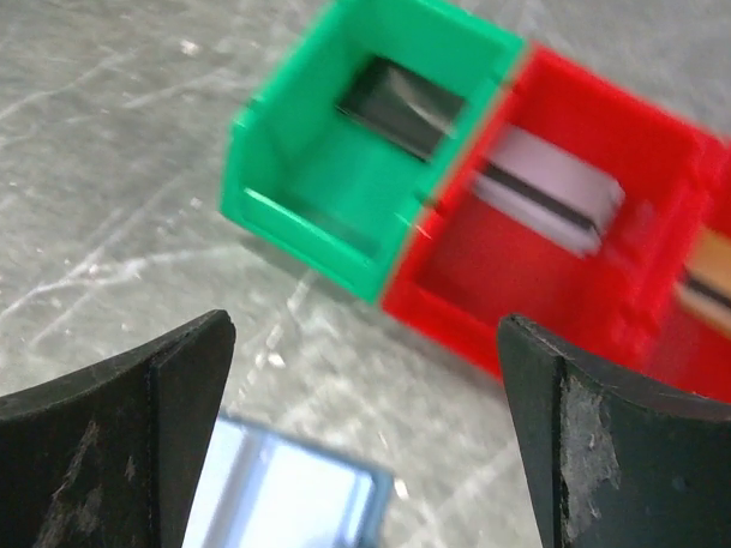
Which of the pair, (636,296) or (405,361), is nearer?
(636,296)

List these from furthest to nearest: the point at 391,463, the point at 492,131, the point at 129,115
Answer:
the point at 129,115 > the point at 391,463 > the point at 492,131

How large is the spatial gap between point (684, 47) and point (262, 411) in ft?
1.391

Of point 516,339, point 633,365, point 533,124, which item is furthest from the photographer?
point 533,124

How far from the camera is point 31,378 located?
0.316 m

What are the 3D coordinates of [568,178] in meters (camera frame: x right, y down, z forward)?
(0.141, -0.067, 0.322)

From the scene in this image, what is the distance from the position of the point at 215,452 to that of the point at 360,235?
0.166 meters

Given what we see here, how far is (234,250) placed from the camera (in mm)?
333

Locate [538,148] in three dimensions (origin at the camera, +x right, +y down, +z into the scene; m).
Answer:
(0.122, -0.089, 0.327)

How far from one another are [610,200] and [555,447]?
27.1 centimetres

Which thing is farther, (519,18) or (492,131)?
(519,18)

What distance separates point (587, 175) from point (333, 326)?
0.205 m

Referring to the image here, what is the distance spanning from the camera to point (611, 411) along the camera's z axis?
0.246ft

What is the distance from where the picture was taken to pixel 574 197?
320 millimetres

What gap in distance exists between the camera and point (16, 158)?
1.172 ft

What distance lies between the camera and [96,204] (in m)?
0.346

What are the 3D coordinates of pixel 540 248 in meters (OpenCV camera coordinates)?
(0.121, -0.017, 0.322)

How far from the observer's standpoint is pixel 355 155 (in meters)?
0.346

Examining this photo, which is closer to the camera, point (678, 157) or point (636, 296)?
point (636, 296)

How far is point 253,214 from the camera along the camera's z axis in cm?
29.9

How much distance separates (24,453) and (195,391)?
58mm

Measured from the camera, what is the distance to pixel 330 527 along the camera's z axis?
0.893 feet

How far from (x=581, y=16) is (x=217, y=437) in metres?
0.418
